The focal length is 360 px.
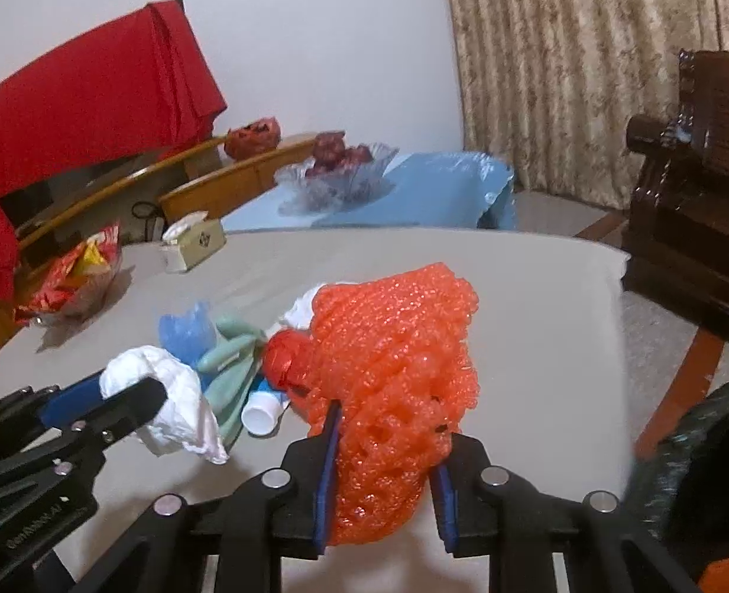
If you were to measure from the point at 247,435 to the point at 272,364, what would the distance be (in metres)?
0.063

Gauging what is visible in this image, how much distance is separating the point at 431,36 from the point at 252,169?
1.633 m

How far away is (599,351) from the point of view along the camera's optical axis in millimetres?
269

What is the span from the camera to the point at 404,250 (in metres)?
0.495

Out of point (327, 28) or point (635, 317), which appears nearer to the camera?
point (635, 317)

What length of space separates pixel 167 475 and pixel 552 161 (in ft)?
7.714

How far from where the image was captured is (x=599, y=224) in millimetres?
1556

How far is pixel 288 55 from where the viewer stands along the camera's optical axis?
1.551m

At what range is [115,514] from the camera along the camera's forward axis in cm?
21.1

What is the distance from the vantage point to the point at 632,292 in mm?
1061

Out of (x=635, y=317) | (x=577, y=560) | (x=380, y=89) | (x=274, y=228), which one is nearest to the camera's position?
(x=577, y=560)

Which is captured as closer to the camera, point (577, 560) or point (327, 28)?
point (577, 560)

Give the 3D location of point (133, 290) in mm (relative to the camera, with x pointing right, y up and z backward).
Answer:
(-464, 19, -625)

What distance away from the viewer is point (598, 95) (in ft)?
4.803

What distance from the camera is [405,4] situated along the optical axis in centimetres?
175.8

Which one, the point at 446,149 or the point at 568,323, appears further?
the point at 446,149

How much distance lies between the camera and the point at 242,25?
1.349m

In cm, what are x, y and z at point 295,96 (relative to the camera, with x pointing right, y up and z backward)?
(-36.6, 104.4, -166.9)

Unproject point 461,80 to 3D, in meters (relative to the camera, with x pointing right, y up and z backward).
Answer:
(0.661, 1.540, -2.188)

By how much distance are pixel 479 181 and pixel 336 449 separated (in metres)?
0.914

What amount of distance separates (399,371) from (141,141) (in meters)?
1.506

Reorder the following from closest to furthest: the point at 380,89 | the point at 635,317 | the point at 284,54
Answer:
1. the point at 635,317
2. the point at 284,54
3. the point at 380,89

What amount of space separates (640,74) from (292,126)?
6.126 feet
